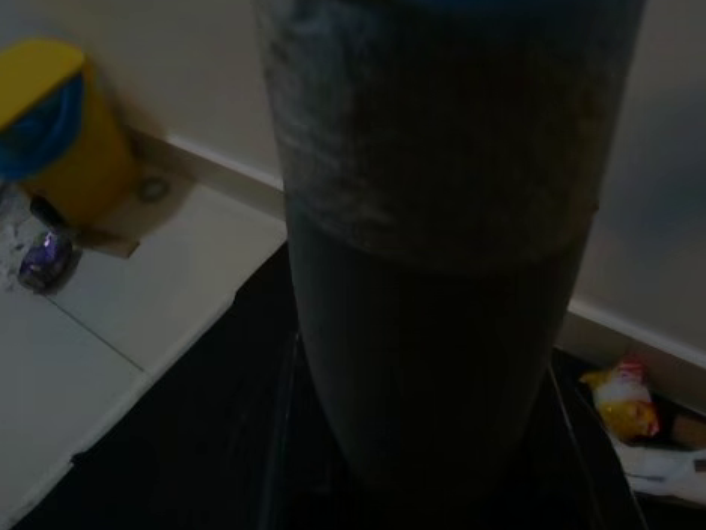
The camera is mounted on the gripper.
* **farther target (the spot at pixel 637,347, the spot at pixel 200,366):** the spot at pixel 200,366
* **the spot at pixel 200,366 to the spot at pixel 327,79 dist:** 90.0 centimetres
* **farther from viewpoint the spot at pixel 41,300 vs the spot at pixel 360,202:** the spot at pixel 41,300
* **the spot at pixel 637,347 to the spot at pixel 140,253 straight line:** 79.6 centimetres
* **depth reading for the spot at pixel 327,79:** 5.3 centimetres
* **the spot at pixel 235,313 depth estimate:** 96.0 centimetres
